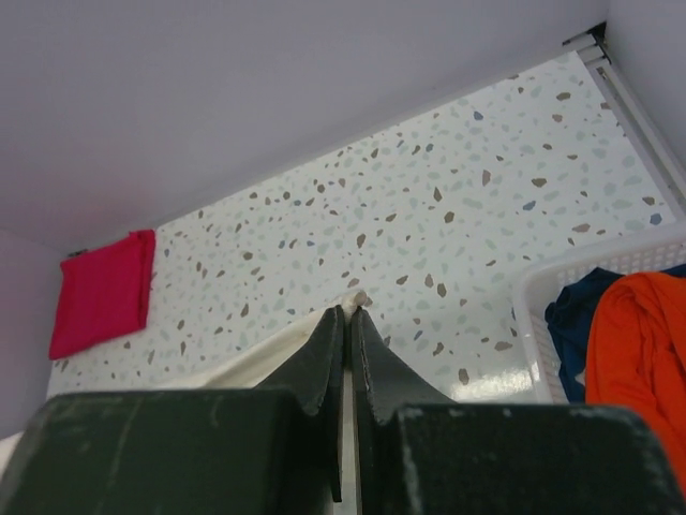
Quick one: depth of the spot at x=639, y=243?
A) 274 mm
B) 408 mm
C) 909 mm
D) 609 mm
B) 408 mm
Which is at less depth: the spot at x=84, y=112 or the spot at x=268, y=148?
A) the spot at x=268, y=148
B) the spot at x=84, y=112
B) the spot at x=84, y=112
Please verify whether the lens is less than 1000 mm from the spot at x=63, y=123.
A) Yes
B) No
A) Yes
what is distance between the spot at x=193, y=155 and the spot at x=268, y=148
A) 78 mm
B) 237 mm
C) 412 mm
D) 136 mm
D) 136 mm
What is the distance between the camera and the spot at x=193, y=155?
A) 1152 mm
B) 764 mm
B) 764 mm
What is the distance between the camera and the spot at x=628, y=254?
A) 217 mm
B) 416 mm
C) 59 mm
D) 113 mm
B) 416 mm
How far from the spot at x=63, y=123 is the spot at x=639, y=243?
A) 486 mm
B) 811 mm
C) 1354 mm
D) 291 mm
B) 811 mm
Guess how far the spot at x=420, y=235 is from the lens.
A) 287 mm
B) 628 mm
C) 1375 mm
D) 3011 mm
B) 628 mm
